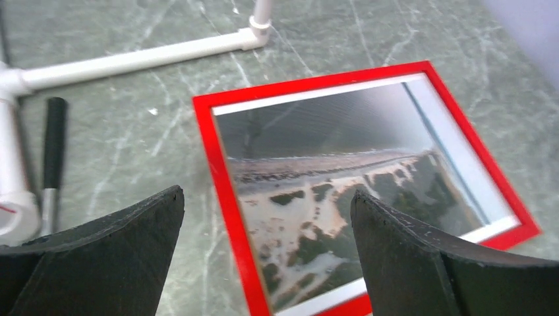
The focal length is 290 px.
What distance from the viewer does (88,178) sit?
1.140 ft

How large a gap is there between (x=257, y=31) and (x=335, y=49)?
15.7cm

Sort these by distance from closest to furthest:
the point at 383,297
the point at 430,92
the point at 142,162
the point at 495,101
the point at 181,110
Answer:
the point at 383,297, the point at 142,162, the point at 181,110, the point at 430,92, the point at 495,101

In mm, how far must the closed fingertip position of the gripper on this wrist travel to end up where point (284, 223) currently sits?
223

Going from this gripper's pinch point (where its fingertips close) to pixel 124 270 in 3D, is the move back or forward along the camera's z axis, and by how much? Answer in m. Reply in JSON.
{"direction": "back", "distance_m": 0.057}

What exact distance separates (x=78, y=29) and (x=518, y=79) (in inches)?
32.51

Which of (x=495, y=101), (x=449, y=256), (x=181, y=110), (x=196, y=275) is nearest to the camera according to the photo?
(x=449, y=256)

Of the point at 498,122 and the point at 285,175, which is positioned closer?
the point at 285,175

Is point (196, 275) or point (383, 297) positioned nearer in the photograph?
point (383, 297)

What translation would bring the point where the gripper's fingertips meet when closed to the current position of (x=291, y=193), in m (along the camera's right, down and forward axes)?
(0.023, 0.028, 0.231)

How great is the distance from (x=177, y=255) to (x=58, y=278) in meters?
0.289

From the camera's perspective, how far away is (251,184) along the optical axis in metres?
0.375

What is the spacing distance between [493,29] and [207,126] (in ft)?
2.269

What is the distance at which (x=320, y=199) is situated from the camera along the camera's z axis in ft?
1.262

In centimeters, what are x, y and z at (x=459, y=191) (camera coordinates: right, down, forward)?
(27.6, 4.9, 43.2)

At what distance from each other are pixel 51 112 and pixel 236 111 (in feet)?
0.772

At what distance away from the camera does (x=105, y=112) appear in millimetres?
387

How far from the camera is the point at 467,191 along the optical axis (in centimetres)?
43.4

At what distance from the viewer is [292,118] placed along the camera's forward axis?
430mm

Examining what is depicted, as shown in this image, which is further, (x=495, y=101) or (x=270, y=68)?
(x=495, y=101)

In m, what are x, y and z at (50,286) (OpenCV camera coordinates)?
(-0.050, 0.028, 0.062)

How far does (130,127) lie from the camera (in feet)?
1.263

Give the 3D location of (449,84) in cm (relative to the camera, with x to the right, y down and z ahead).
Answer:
(33.0, -14.5, 54.3)

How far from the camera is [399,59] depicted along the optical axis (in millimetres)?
544

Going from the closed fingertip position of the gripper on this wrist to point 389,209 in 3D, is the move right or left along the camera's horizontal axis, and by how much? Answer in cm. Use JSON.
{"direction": "right", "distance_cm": 5.0}

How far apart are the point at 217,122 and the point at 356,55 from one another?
0.975ft

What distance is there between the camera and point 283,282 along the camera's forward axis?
33.4cm
